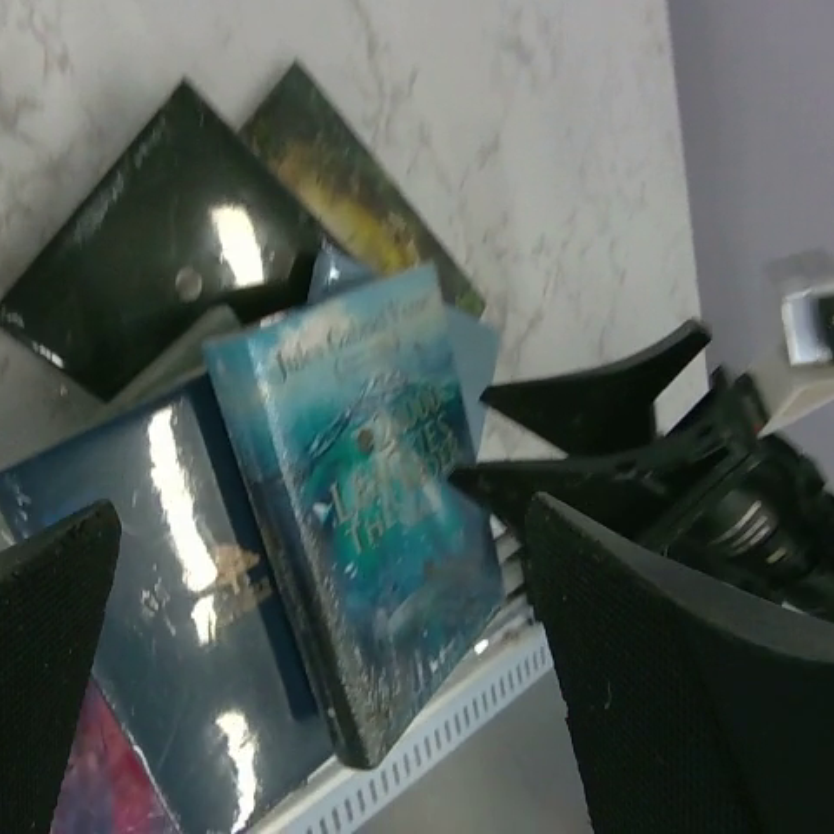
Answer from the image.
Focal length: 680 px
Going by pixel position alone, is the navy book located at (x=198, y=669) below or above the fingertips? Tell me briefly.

In the image, the navy book located at (x=198, y=669) is below the fingertips.

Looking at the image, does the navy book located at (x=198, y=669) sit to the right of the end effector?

no

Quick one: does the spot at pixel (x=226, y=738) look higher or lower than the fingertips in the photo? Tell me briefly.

In the photo, the spot at pixel (x=226, y=738) appears lower than the fingertips.

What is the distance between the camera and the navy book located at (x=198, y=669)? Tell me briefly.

About 31.4 centimetres from the camera.

